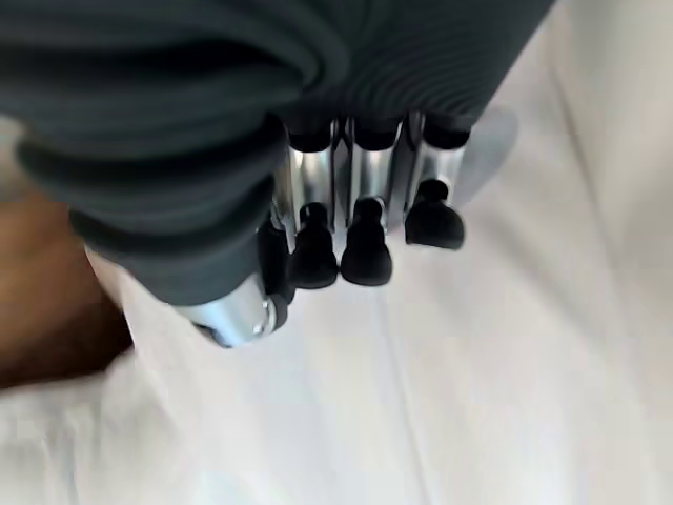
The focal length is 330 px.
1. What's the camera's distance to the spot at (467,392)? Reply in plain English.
In this image, the depth of the spot at (467,392) is roughly 0.196 m.
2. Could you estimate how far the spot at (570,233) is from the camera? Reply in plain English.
Relative to the camera, the spot at (570,233) sits at a depth of 0.182 m.
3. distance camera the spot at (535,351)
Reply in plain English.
In camera coordinates, the spot at (535,351) has a depth of 0.185 m.
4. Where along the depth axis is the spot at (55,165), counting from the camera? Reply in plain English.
From the lens, the spot at (55,165) is about 0.053 m away.
